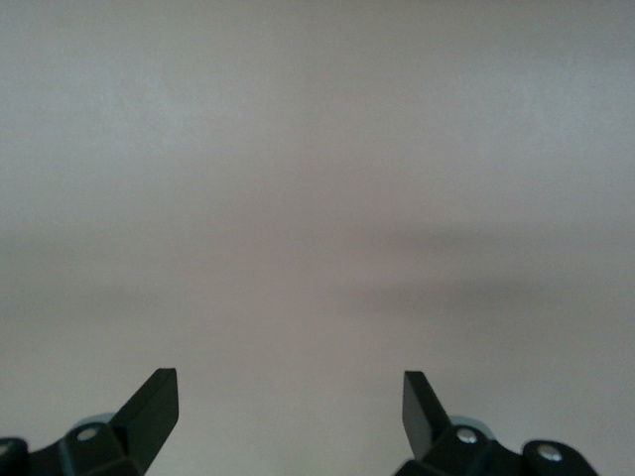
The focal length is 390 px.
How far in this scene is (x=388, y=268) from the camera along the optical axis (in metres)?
0.548

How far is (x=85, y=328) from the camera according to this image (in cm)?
55.7

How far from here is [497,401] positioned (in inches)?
23.45

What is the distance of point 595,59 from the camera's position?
496mm

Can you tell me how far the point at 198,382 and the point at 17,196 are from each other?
362 millimetres

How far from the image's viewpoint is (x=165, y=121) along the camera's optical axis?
50.0cm

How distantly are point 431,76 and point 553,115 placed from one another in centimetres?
17.4

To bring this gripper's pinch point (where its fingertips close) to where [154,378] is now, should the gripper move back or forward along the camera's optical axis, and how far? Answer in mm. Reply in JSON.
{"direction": "back", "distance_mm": 25}

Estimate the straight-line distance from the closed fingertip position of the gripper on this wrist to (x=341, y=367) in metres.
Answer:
0.438

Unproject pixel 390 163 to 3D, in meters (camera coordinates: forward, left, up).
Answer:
(0.518, -0.095, 0.103)

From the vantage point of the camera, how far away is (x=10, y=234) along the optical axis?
0.526 metres

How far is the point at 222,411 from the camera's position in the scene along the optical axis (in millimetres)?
590

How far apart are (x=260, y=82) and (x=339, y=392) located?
1.506ft

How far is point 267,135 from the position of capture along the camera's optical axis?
0.507 metres

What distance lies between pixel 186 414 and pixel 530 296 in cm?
55.0

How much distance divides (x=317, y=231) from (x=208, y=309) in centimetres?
19.4

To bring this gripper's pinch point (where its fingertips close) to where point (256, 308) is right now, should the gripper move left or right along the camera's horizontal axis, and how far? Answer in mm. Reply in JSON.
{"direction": "left", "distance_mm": 81}

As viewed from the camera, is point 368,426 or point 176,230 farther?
point 368,426

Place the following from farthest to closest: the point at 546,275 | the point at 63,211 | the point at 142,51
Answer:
the point at 546,275 → the point at 63,211 → the point at 142,51

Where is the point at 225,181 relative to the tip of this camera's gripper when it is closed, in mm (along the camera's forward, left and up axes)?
(354, 116, 137)

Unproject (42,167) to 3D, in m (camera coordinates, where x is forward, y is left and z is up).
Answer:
(0.509, 0.372, 0.097)

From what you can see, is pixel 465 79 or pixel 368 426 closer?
pixel 465 79

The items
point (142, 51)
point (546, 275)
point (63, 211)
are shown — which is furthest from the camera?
point (546, 275)

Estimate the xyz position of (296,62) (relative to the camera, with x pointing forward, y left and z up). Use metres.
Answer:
(0.489, 0.030, 0.226)

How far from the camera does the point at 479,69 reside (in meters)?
0.496

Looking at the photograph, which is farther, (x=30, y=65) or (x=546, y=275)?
(x=546, y=275)

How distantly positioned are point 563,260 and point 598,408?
0.257 meters
